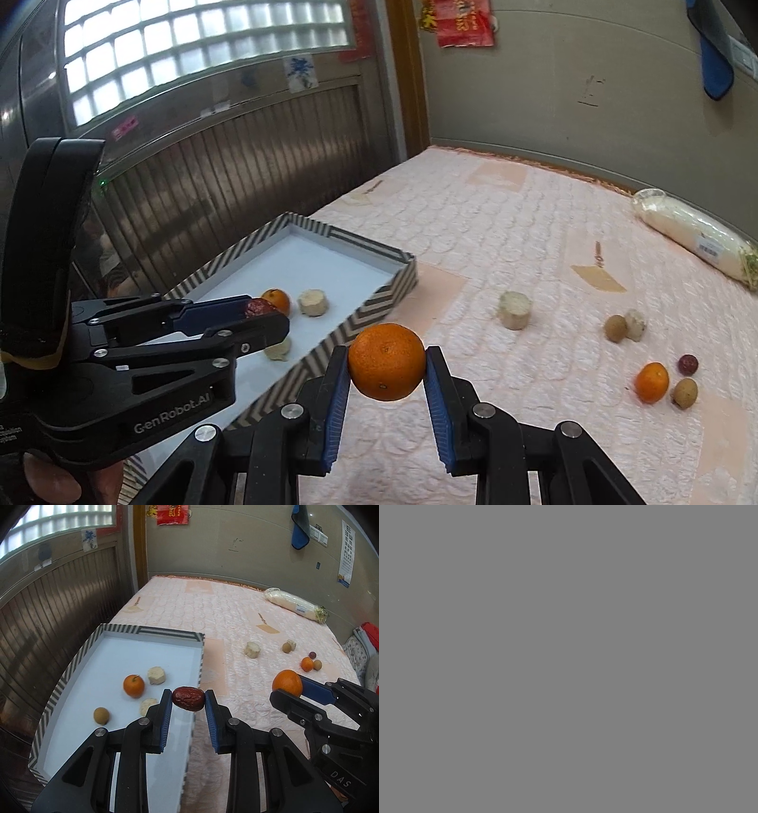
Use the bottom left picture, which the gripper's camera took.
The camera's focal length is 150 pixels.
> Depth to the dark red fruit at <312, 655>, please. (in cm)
28.1
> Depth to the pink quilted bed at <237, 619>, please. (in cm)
37.0
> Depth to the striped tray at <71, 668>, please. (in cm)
19.6
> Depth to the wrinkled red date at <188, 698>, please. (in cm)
11.2
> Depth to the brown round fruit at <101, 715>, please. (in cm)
16.2
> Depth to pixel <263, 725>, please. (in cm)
18.3
